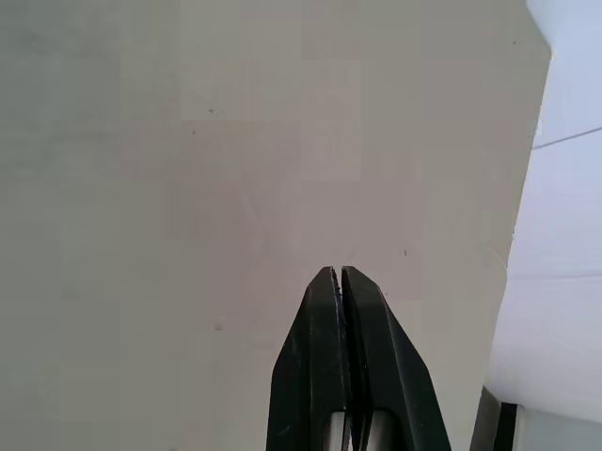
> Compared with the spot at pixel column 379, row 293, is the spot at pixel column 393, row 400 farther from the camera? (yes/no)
no
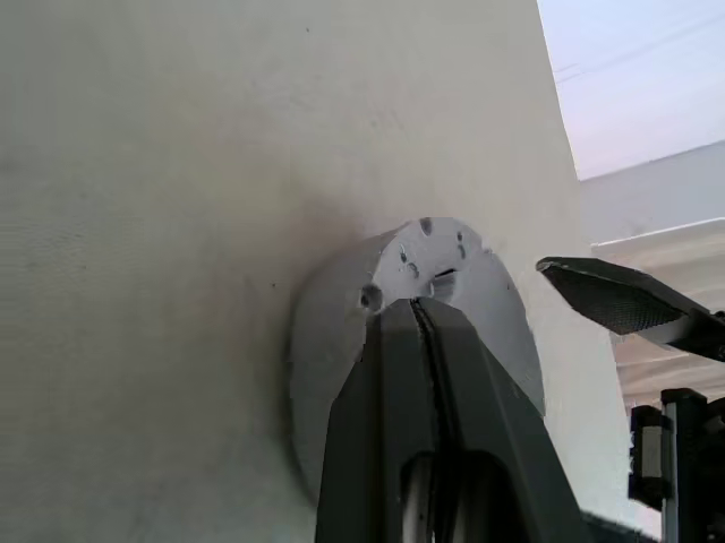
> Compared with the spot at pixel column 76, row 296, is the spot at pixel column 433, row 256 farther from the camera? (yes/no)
yes
